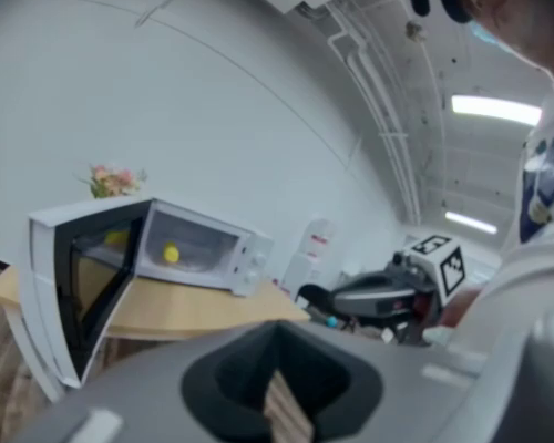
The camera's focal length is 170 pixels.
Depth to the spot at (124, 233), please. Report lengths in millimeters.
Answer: Roughly 300 millimeters.
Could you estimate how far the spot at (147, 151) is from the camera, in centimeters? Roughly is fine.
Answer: Roughly 92 centimeters.
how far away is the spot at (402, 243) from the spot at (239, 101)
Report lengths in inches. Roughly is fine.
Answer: Roughly 203 inches.
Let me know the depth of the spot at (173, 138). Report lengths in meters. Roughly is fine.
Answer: Roughly 1.00 meters.
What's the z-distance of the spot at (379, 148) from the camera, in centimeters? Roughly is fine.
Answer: Roughly 259 centimeters.
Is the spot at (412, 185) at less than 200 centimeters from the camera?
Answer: No.
